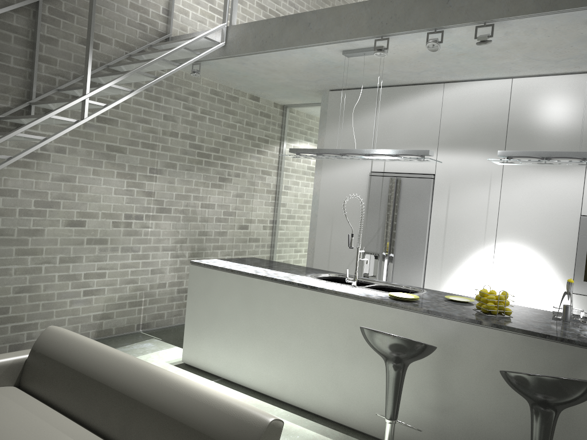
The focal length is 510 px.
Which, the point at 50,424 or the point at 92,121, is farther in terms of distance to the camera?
the point at 92,121

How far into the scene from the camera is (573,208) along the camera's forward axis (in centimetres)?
455

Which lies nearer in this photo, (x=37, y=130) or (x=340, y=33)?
(x=340, y=33)

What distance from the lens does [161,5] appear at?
5534mm

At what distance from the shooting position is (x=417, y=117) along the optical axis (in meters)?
5.45

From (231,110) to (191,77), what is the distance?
0.75m

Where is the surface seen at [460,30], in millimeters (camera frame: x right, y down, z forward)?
(1248, -1420, 3798)

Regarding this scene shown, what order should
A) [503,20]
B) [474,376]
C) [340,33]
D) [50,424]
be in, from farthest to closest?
[340,33]
[503,20]
[474,376]
[50,424]

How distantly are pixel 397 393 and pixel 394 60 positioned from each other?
306cm

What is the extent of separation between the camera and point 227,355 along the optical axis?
4.42 metres

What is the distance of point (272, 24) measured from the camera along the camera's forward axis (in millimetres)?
4737

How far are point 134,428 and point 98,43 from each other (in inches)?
155

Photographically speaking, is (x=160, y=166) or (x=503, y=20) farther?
(x=160, y=166)

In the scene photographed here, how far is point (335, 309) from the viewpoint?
3783 mm

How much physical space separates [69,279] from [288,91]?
11.2 ft

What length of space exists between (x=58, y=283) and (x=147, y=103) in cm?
208

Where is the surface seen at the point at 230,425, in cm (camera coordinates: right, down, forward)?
(-26, 86, 213)

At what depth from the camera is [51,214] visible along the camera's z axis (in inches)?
188

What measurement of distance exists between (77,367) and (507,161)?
10.2 feet

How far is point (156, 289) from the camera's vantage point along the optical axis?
19.2 feet

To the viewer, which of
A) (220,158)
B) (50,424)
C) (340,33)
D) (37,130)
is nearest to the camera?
(50,424)

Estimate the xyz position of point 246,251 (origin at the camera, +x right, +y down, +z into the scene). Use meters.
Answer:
(-0.65, 0.44, 7.01)

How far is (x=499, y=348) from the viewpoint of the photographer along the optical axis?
308 cm
